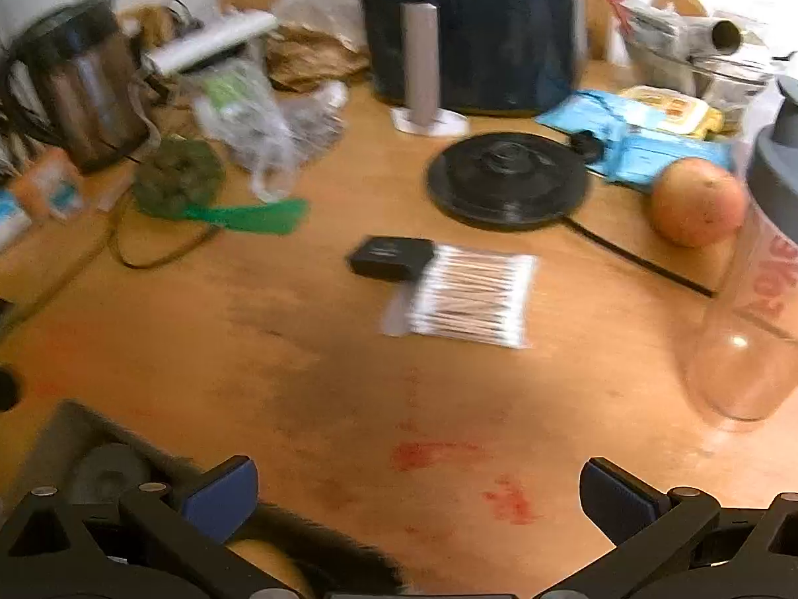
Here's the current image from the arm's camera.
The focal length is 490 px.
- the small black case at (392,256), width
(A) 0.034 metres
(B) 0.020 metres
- (A) 0.034 metres
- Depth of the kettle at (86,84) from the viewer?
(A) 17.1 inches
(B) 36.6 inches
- (A) 17.1 inches
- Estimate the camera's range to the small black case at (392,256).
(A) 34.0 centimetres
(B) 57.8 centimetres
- (A) 34.0 centimetres
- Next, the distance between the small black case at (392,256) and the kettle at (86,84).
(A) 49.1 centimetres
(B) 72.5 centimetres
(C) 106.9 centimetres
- (A) 49.1 centimetres
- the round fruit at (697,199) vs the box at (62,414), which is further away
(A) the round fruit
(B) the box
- (A) the round fruit
